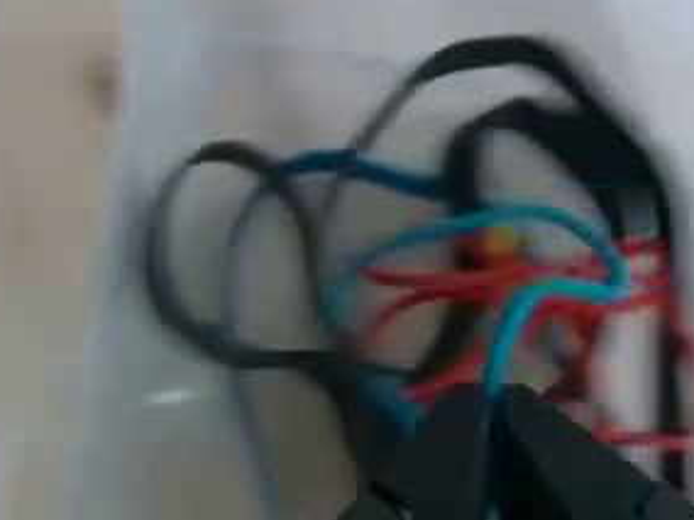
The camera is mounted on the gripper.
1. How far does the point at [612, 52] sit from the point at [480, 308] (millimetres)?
100 millimetres
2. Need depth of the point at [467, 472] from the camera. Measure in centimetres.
7.6 centimetres
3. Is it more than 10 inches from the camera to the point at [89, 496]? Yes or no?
no
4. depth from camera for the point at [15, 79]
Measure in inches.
8.2 inches
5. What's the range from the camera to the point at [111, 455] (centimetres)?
19.3 centimetres
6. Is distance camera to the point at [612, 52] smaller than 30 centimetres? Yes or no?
yes
